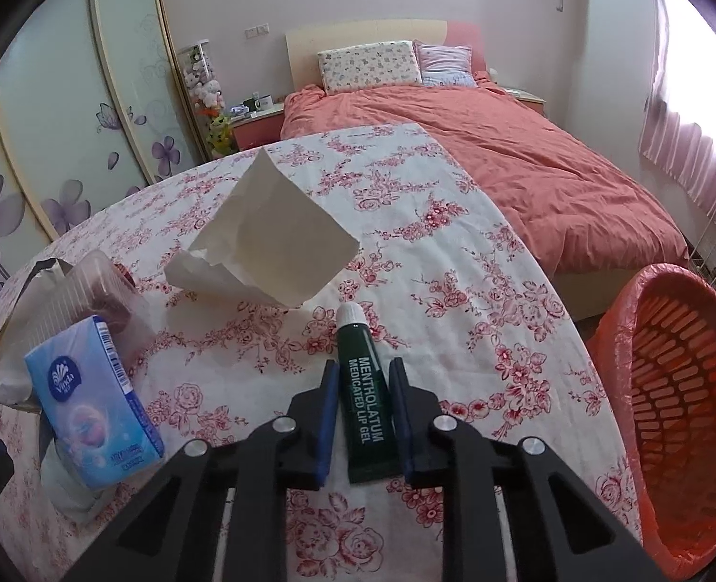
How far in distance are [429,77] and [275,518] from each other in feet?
7.39

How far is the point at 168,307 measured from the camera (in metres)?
0.17

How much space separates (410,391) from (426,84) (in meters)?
2.16

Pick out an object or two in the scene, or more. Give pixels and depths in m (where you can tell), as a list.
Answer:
- orange slatted plastic basket (676, 417)
- dark green lip-gel tube (365, 393): 0.111 m

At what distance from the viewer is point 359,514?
0.09 metres

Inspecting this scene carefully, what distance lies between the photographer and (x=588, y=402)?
4.01 inches

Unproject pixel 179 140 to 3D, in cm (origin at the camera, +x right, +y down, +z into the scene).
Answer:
(-134.2, -113.9, 167.6)

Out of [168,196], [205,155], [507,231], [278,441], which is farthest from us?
[205,155]

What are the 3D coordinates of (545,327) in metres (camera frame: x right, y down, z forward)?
(0.101, 0.019, 0.133)

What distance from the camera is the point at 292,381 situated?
0.13 metres

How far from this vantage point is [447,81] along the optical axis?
1.59 meters

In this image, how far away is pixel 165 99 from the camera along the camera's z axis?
1.41 meters

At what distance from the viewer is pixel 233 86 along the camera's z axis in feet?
5.61

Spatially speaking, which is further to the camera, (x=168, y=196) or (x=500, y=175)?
(x=500, y=175)

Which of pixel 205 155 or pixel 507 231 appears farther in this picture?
pixel 205 155

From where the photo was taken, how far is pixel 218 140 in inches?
72.98

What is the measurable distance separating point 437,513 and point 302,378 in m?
0.09

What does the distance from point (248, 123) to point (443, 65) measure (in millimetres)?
1449
